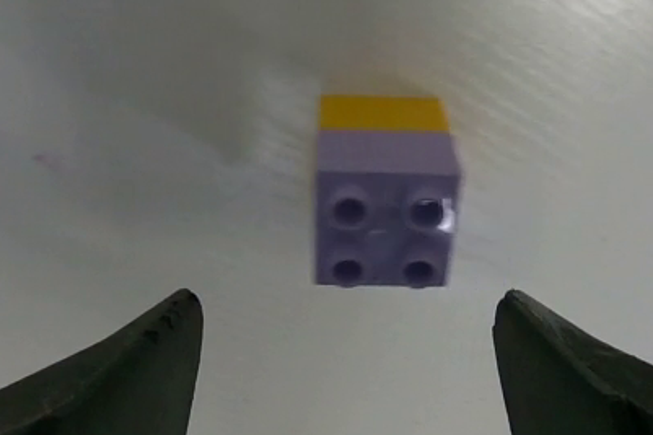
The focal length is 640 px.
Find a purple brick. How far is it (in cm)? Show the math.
Location: (388, 183)
Opposite edges: (387, 132), (387, 284)
Size in pixels = 284 − 132 = 152 px
Actual size ≈ 3.5 cm
Distance from the camera = focal length × actual size ÷ size in pixels = 640 × 3.5 ÷ 152 = 14.7 cm
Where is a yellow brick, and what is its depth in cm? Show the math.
Location: (359, 113)
Opposite edges: (321, 111), (445, 115)
Size in pixels = √((445 − 321)² + (115 − 111)²) = 124 px
Actual size ≈ 3.0 cm
Distance from the camera = focal length × actual size ÷ size in pixels = 640 × 3.0 ÷ 124 = 15.5 cm
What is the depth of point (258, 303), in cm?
20.3
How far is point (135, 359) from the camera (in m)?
0.102
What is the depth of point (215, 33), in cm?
15.5
